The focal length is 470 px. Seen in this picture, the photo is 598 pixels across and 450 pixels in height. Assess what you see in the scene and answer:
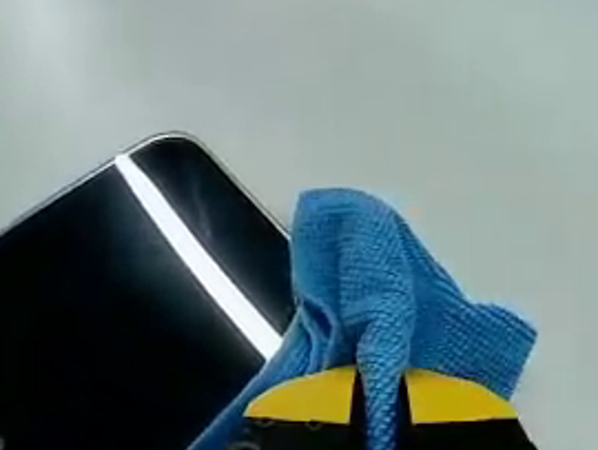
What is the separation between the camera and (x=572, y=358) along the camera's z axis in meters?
0.135

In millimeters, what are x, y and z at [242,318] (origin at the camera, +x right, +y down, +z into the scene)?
(-18, 29, 144)

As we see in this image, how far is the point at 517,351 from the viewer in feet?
0.368

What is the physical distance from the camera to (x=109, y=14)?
0.246m

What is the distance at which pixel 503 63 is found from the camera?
22.2 centimetres

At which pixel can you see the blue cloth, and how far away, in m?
(384, 311), 0.112 m

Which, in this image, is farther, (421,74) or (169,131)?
(421,74)

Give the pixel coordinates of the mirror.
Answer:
[87,333]

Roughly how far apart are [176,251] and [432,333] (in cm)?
8.8

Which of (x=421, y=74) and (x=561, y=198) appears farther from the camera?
(x=421, y=74)

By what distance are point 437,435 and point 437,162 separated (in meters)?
0.127

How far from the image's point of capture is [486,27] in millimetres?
241

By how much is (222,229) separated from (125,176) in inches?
1.88

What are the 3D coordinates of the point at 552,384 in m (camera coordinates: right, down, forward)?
(0.080, 0.055, 0.131)

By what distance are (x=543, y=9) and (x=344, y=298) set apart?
0.262m

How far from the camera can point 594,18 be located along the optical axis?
0.260m

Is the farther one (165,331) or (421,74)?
(421,74)

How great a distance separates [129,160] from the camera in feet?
0.585

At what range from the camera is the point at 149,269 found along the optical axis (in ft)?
0.501
